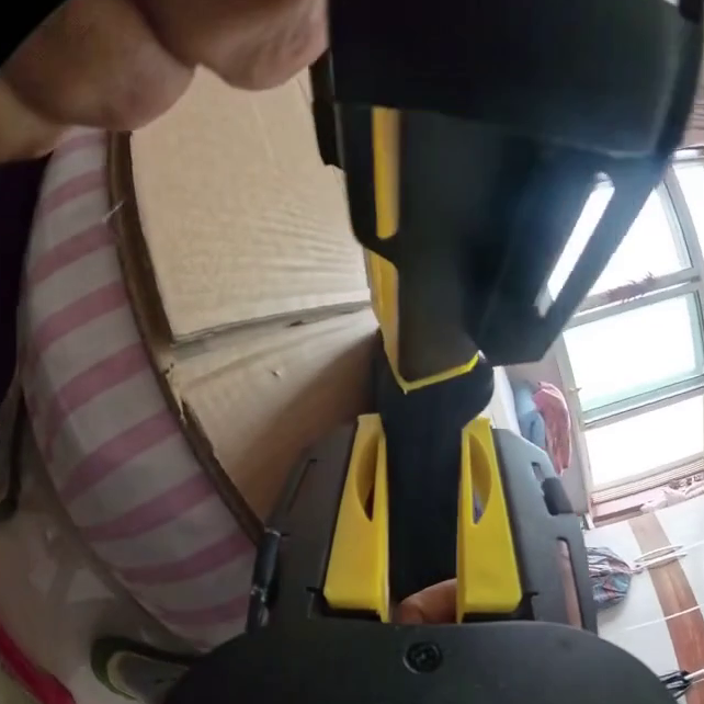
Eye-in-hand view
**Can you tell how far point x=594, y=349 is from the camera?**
around 83.6 inches

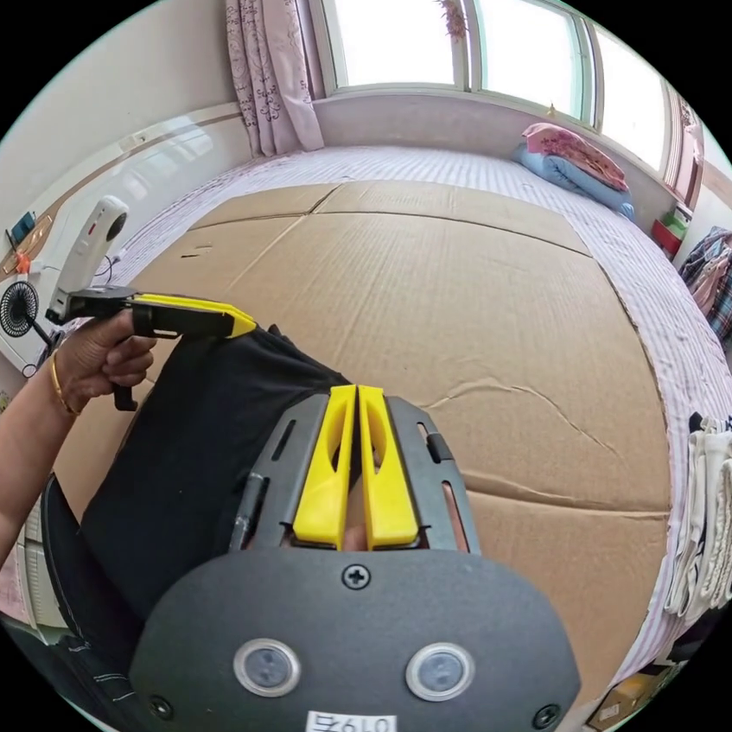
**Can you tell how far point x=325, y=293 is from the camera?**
around 13.7 inches

